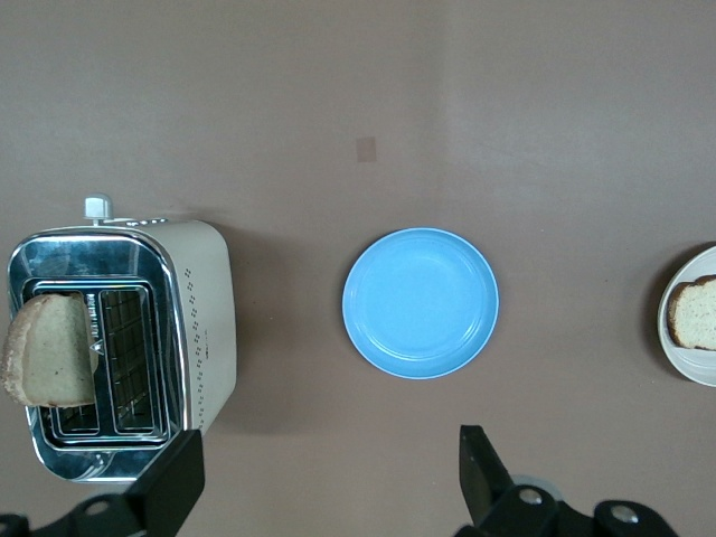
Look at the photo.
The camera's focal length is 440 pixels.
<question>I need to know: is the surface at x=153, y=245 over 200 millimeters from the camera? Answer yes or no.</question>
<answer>Yes</answer>
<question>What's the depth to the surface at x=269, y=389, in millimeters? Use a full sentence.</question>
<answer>From the viewpoint of this photo, the surface at x=269, y=389 is 594 millimeters away.</answer>
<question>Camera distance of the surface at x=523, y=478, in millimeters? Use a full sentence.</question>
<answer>From the lens, the surface at x=523, y=478 is about 618 millimeters away.</answer>
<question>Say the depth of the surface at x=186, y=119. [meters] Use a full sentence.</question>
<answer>Measured from the camera, the surface at x=186, y=119 is 0.530 meters away.</answer>
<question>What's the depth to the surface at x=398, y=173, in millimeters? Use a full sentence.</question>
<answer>Relative to the camera, the surface at x=398, y=173 sits at a depth of 543 millimeters.</answer>
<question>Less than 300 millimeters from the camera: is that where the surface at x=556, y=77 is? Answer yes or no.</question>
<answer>No</answer>
